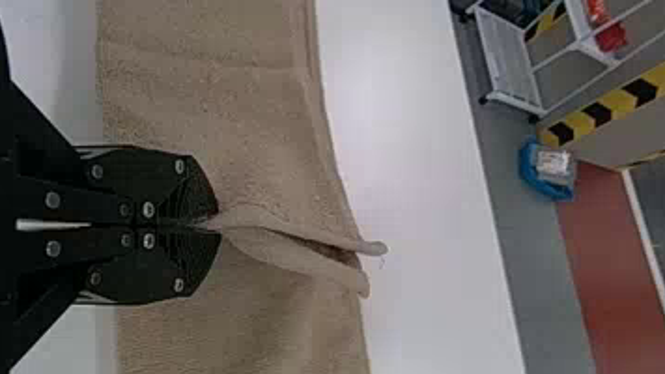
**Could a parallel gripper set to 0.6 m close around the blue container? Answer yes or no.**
yes

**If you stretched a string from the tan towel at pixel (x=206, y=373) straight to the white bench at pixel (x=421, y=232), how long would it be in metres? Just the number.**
0.230

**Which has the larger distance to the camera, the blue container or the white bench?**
blue container

